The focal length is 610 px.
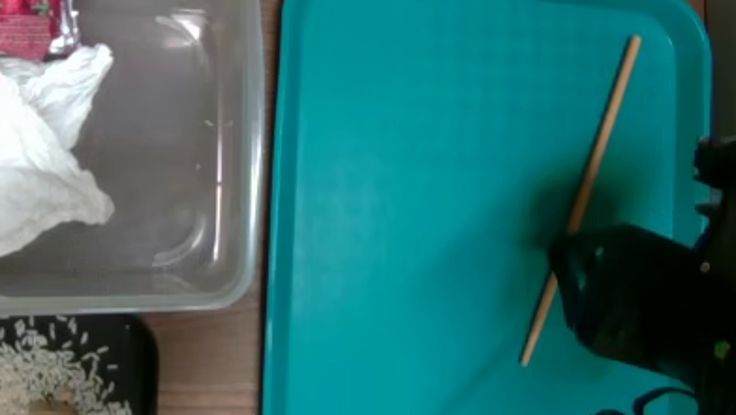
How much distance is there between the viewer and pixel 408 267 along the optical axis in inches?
15.91

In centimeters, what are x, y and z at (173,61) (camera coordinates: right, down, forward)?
(-12.0, -9.0, 36.5)

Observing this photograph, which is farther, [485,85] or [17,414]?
[485,85]

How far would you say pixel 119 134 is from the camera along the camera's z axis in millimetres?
354

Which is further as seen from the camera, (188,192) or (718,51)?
(718,51)

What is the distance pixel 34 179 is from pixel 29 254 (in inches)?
1.97

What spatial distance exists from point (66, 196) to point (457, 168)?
24.6 cm

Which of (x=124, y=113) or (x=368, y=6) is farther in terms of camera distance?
(x=368, y=6)

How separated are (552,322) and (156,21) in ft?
1.066

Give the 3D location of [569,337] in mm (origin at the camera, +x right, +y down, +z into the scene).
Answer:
(136, 89, 434)

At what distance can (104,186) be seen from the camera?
0.351 m

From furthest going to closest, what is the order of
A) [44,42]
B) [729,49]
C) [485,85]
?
[729,49] → [485,85] → [44,42]

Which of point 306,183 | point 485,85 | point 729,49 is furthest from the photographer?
point 729,49

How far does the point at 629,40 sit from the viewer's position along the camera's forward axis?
458mm

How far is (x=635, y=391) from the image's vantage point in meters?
0.447

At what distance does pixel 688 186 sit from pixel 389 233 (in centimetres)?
22.0

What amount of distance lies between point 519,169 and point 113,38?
277 millimetres

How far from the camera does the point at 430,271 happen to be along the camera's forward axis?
40.8 centimetres

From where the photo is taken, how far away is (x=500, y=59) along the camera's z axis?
430 millimetres

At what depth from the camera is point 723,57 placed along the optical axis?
1.532 feet

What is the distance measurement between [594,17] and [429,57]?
0.418ft

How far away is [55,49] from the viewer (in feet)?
1.034

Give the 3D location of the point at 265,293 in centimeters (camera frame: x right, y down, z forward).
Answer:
(-6.5, 5.4, 37.9)
